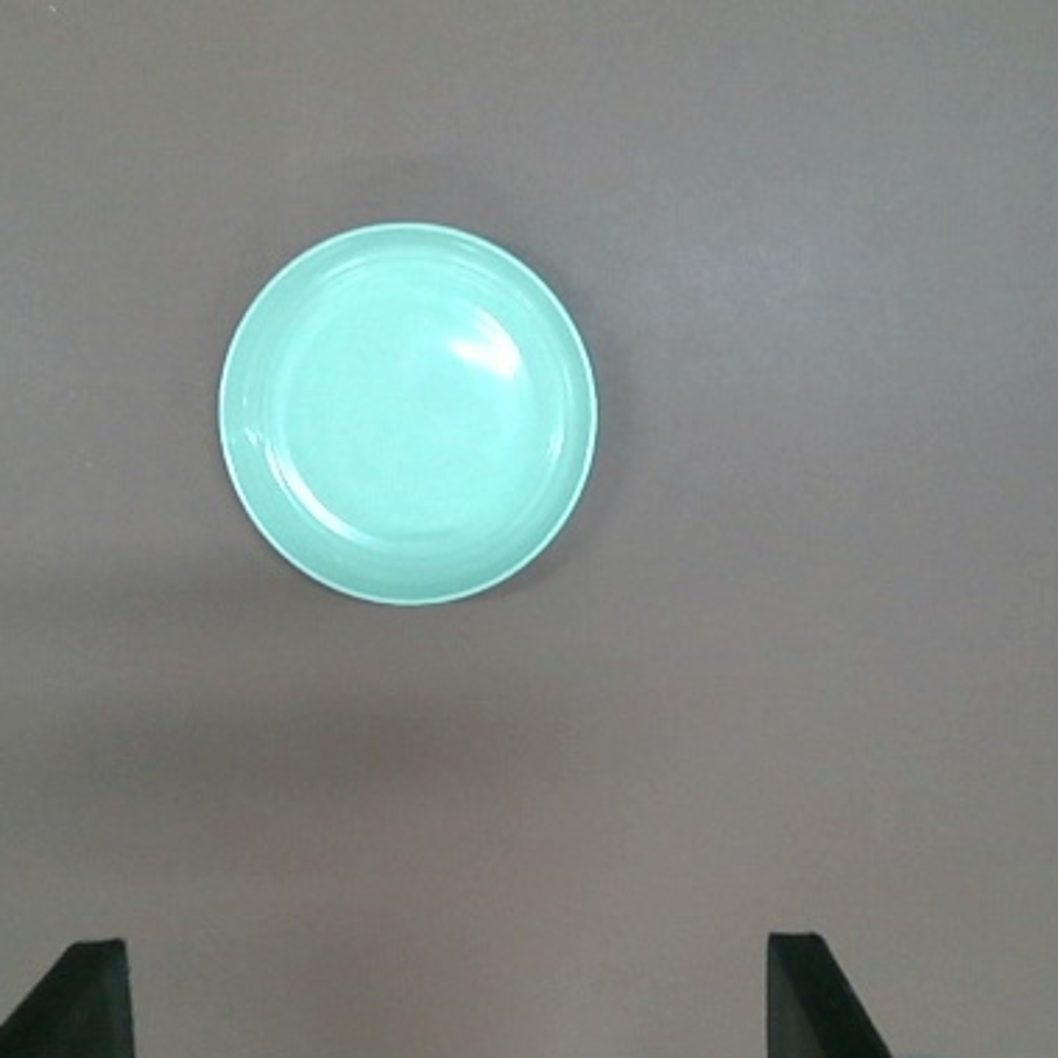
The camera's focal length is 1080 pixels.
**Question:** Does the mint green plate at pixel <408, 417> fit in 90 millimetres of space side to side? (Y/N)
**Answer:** N

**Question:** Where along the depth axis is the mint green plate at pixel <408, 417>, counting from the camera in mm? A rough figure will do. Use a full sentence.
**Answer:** The depth at the mint green plate at pixel <408, 417> is 590 millimetres.

